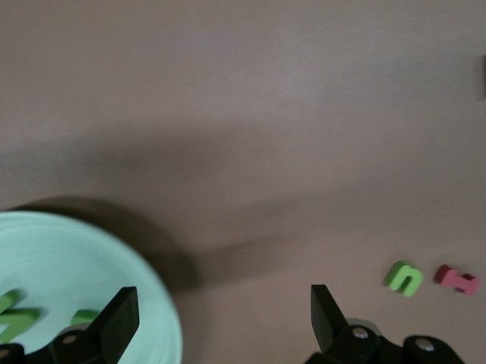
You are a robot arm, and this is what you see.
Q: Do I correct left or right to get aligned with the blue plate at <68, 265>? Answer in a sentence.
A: To grasp the blue plate at <68, 265>, the jaws have to slide left.
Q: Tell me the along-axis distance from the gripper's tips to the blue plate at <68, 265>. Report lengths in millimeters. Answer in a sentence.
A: Counting only the direction the gripper points, the blue plate at <68, 265> is ahead of the jaw tips by 50 millimeters.
